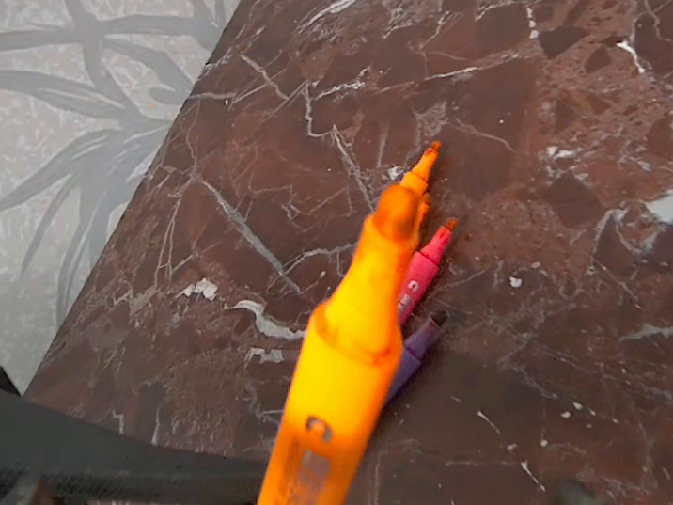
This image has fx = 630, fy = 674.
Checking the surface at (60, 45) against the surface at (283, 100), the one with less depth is the surface at (283, 100).
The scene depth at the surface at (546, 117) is 363 millimetres.
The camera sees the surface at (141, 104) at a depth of 748 millimetres.
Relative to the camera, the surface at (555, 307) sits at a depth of 313 millimetres.
